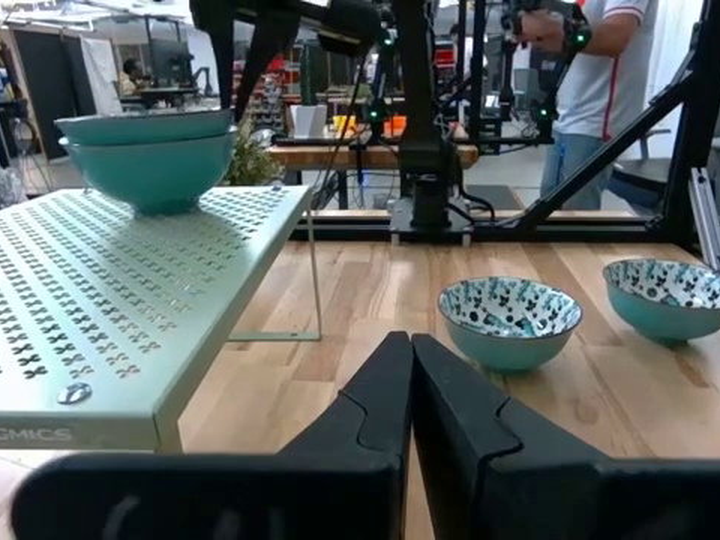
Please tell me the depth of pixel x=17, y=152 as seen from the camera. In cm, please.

around 347.2 cm

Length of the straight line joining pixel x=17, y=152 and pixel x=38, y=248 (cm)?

around 396.5 cm

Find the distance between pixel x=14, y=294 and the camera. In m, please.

around 0.227 m

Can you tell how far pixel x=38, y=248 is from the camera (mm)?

around 295 mm

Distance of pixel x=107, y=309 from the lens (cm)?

around 20.8 cm

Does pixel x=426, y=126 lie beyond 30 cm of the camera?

yes

